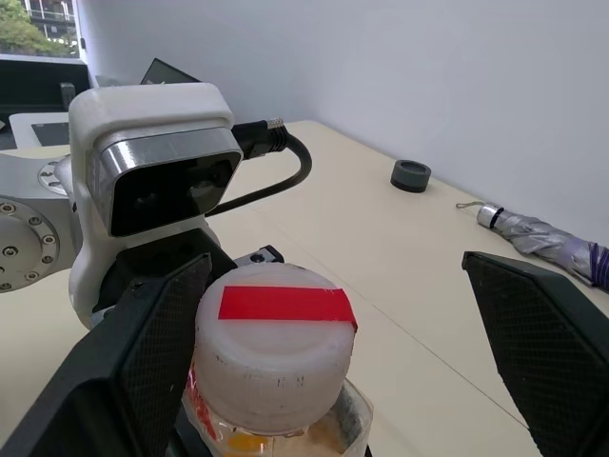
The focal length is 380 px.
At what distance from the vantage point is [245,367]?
0.081m

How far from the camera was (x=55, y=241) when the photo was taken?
18.7 centimetres

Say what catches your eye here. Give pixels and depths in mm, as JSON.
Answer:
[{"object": "white cap", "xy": [271, 352], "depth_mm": 84}]

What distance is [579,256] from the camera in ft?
1.581

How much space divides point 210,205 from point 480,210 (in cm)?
53.9

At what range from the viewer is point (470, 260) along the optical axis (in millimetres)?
97

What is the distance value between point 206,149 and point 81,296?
91mm

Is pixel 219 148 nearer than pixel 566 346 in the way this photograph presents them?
No

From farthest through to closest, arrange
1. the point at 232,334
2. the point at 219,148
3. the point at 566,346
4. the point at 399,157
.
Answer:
1. the point at 399,157
2. the point at 219,148
3. the point at 232,334
4. the point at 566,346

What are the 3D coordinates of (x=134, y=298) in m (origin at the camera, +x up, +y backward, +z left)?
(-0.014, -0.073, 0.032)

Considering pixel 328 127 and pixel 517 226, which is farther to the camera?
pixel 328 127

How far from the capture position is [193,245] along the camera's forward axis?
0.158 metres

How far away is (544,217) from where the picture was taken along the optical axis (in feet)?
1.966

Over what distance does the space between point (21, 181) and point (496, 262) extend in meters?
0.202

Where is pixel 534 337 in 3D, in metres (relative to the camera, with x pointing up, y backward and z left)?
(-0.021, -0.073, -0.046)

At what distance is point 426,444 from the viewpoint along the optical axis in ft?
0.852

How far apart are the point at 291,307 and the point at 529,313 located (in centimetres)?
5.2

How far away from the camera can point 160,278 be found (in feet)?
0.254
